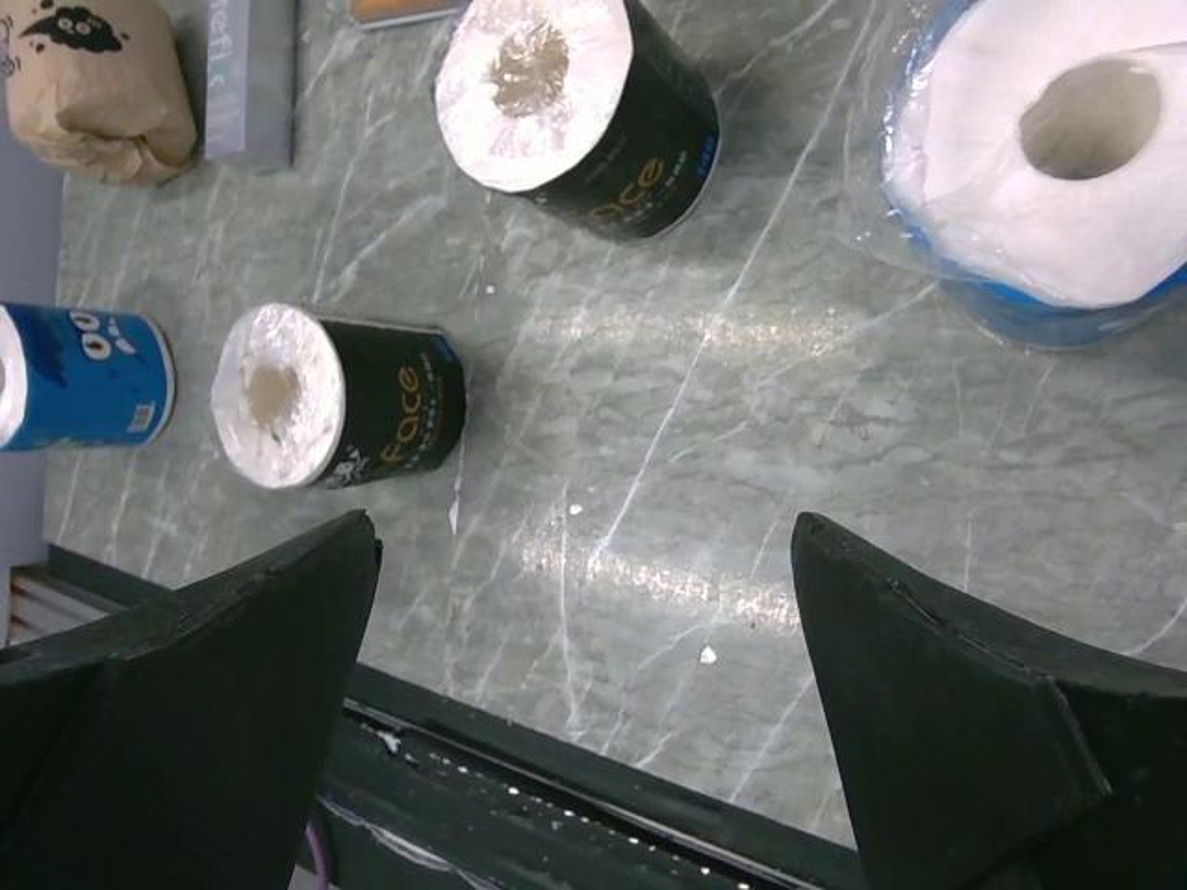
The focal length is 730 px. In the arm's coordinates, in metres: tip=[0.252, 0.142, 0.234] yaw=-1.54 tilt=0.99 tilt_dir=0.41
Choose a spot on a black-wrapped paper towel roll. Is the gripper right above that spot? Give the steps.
Black-wrapped paper towel roll: pixel (575, 110)
Where the gripper would land: (836, 488)
Gap right in the picture ~ -0.076 m
Gap up in the picture ~ 0.154 m
Picture right, in the arm's axes = (cos(yaw), sin(yaw)) = (cos(-1.54), sin(-1.54)) = (0.031, -1.000)
Picture up, in the arm's axes = (-sin(yaw), cos(yaw)) = (1.000, 0.031)
Move = gap right * picture right + gap up * picture up = -0.076 * (0.031, -1.000) + 0.154 * (1.000, 0.031) = (0.152, 0.081) m
Target = tip + move = (0.252, 0.142) + (0.152, 0.081) = (0.404, 0.223) m
Distance to move = sqrt(0.152**2 + 0.081**2) = 0.172 m
Lined up (within 0.02 m)? 0.172 >= 0.02, so no
